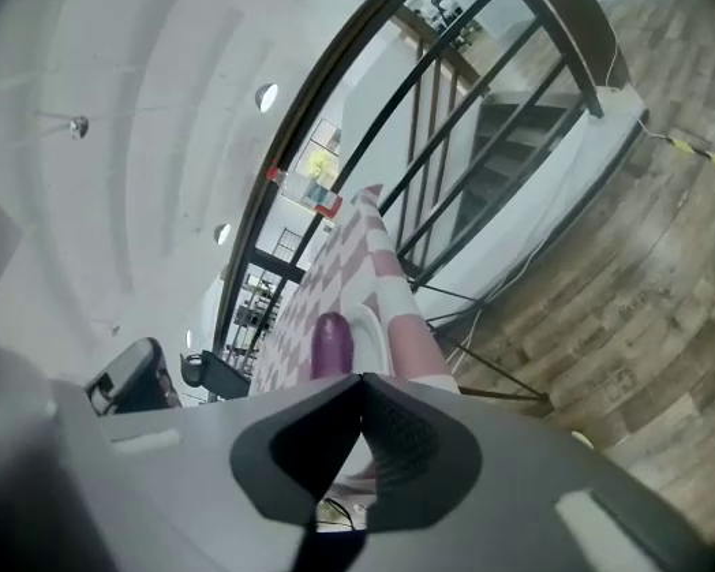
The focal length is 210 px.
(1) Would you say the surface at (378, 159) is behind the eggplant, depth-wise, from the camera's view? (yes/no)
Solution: yes
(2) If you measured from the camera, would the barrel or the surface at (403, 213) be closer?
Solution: not visible
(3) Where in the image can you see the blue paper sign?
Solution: not in view
